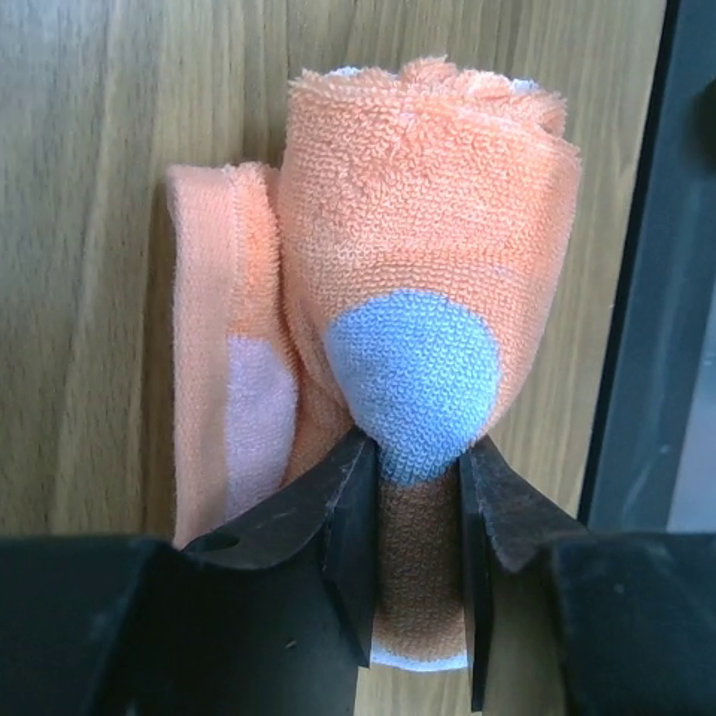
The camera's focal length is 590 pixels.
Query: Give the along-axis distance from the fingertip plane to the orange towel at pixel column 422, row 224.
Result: Around 0.3 inches.
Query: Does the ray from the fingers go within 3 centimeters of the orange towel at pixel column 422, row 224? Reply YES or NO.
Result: NO.
